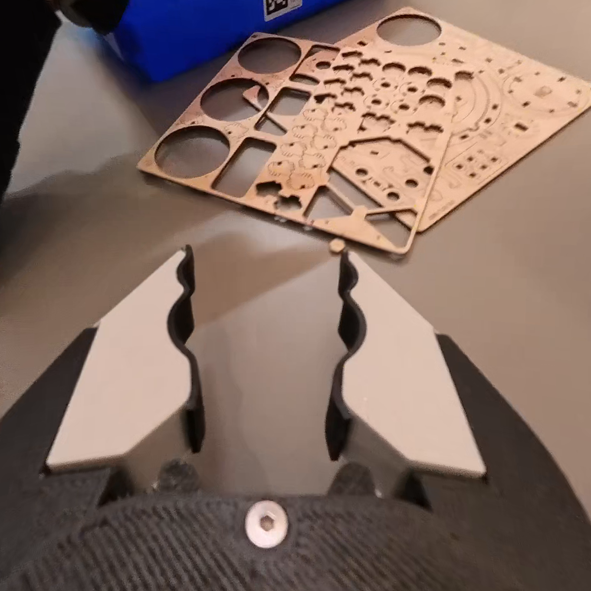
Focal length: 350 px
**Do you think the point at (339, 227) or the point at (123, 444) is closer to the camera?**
the point at (123, 444)

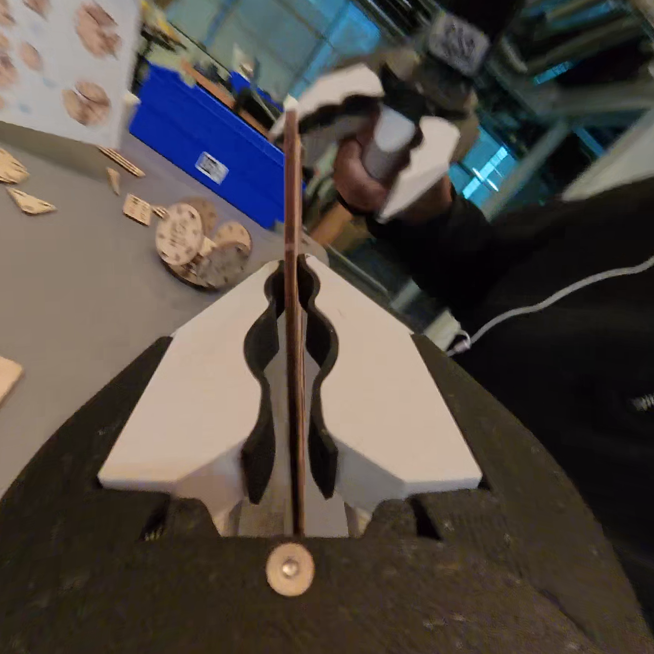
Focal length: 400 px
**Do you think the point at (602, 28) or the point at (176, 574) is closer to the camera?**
the point at (176, 574)

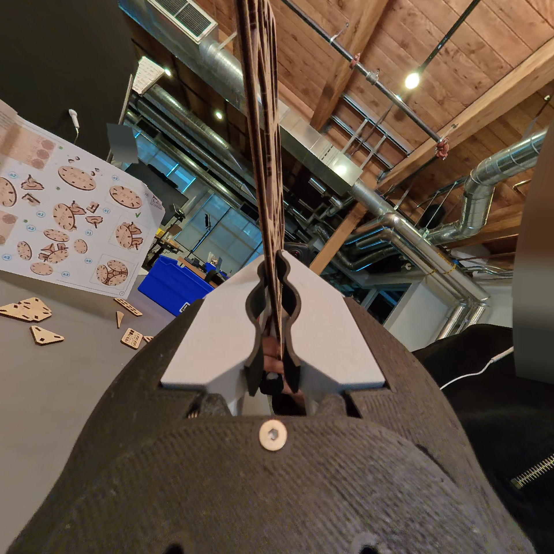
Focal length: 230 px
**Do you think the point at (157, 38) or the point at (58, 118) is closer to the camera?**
the point at (58, 118)

